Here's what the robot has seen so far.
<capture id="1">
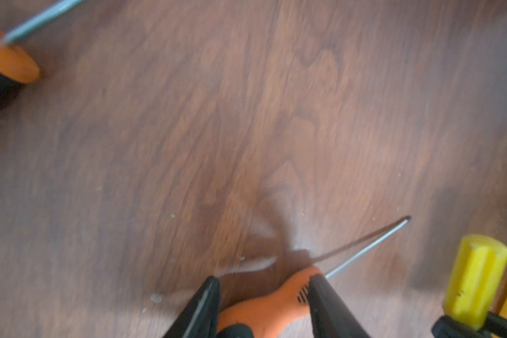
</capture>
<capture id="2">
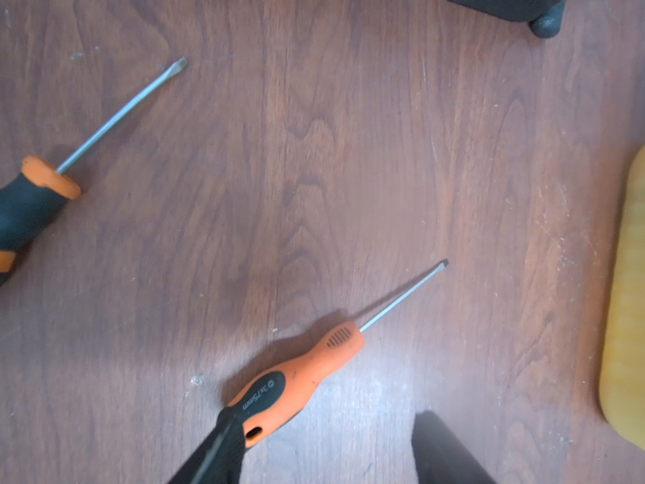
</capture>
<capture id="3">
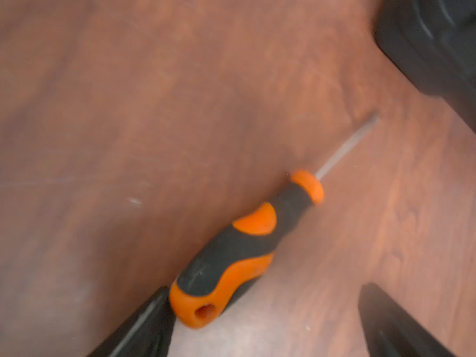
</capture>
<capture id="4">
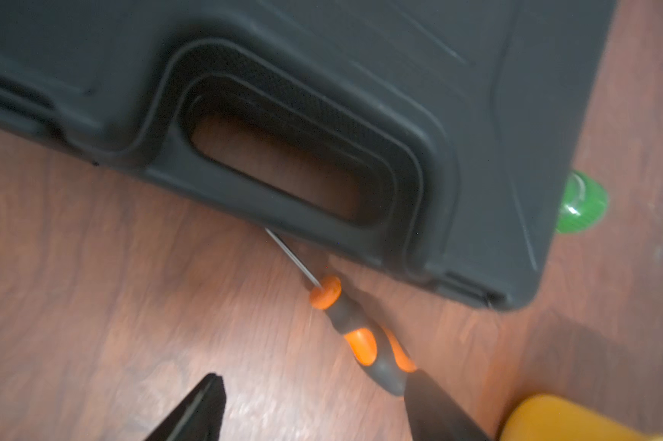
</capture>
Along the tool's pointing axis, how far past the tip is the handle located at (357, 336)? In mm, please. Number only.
38
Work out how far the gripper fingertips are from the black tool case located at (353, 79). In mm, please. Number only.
98
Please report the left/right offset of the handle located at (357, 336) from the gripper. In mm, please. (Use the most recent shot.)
21 right
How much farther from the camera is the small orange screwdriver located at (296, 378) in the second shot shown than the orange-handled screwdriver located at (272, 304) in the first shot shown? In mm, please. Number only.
48
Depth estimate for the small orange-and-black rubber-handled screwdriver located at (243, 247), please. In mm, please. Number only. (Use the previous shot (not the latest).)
88
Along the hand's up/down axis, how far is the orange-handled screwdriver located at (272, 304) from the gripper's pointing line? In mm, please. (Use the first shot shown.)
7 down
